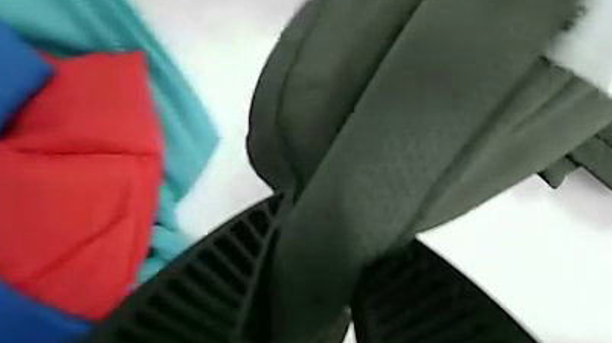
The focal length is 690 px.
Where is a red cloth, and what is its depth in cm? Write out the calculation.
Pixel: (54, 208)
Edges: (8, 284), (146, 68)
Size in pixels = sqrt((146 - 8)^2 + (284 - 68)^2) = 256 px
Physical size ≈ 8.1 cm
Distance from the camera = focal length * physical size / size in pixels = 690 * 8.1 / 256 = 21.8 cm
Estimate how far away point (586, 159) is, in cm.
22.7
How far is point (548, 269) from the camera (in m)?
0.256
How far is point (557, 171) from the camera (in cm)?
22.8
